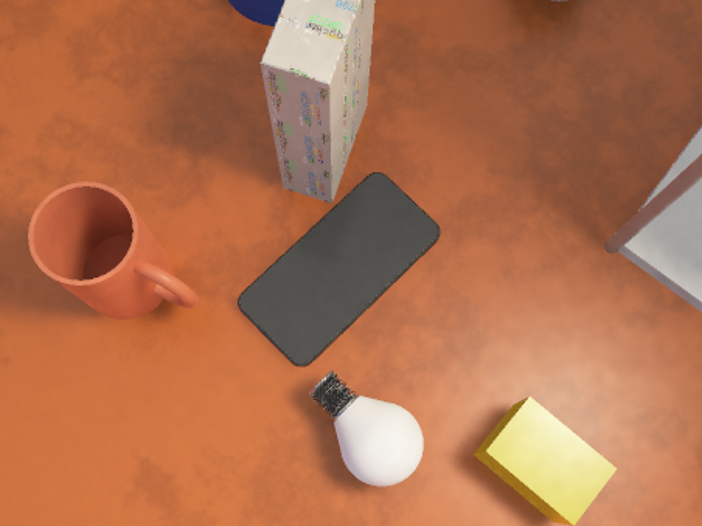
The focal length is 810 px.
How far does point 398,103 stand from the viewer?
0.644 m

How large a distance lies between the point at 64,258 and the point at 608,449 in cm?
40.5

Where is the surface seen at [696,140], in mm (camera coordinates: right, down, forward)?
(267, -94, 623)

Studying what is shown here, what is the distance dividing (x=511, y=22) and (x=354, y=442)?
36.6 cm

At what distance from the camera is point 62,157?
2.056ft

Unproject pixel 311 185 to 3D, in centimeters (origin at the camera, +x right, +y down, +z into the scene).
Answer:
(-2.9, -5.6, 59.6)

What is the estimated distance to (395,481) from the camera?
0.528m

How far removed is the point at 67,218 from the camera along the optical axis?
541mm

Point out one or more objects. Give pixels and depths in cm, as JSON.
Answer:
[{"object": "box", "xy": [320, 64], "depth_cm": 44.2}, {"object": "phone", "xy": [339, 269], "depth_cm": 59.8}, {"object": "bulb", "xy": [371, 433], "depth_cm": 51.9}]

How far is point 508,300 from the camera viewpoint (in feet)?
1.974

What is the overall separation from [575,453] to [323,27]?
31.0cm

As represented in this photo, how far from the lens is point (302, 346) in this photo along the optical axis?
58.1 cm

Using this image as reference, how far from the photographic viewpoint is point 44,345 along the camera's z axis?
1.927 ft

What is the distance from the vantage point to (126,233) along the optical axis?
0.604 m
